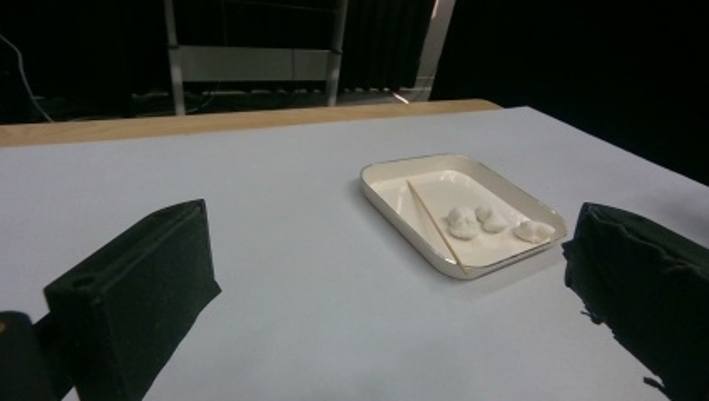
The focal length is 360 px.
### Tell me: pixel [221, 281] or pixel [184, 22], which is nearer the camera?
Pixel [221, 281]

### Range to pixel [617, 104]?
920 millimeters

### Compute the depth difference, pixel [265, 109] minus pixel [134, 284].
1934 millimeters

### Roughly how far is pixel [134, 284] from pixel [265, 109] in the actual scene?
2054 millimeters

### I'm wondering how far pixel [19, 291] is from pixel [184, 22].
1664 millimeters

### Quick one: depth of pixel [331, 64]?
1816 millimeters

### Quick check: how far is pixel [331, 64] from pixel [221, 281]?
1749 millimeters

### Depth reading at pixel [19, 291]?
202 millimeters

